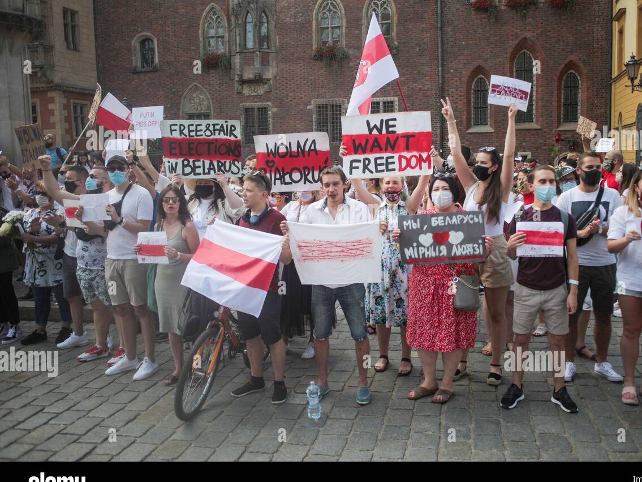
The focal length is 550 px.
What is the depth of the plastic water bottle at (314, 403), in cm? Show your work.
Endpoints: (313, 381), (314, 420)
Real size: about 33.9 cm
Size in pixels = sqrt((314 - 313)^2 + (420 - 381)^2) = 39 px
Distance = focal length * real size / size in pixels = 550 * 33.9 / 39 = 478.1 cm
